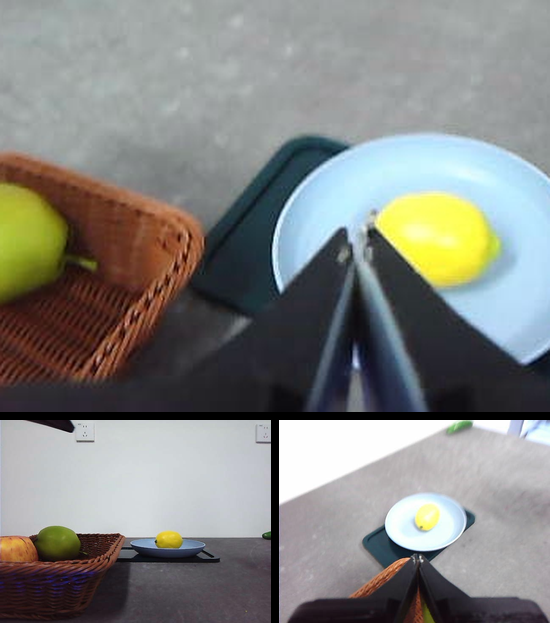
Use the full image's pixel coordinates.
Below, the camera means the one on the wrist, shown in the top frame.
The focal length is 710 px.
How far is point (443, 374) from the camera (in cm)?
8.0
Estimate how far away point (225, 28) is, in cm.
73.7
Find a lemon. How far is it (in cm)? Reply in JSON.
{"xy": [440, 237], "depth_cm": 42.3}
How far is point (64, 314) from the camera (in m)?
0.45
